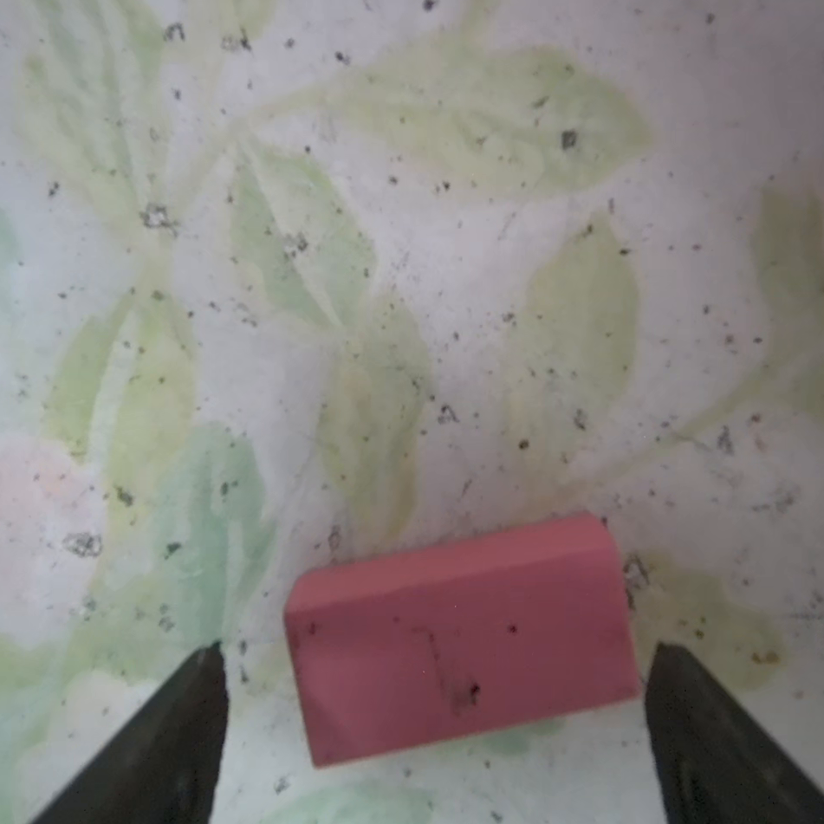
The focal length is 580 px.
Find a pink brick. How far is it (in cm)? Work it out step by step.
Pixel: (469, 637)
Endpoints: (295, 673), (625, 603)
Apparent size = √((625 − 295)² + (673 − 603)²) = 337 px
Actual size ≈ 5.9 cm
Distance from the camera = focal length × actual size / apparent size = 580 × 5.9 / 337 = 10.2 cm
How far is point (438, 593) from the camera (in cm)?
10.2
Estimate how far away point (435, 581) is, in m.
0.102
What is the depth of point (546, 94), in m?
0.111
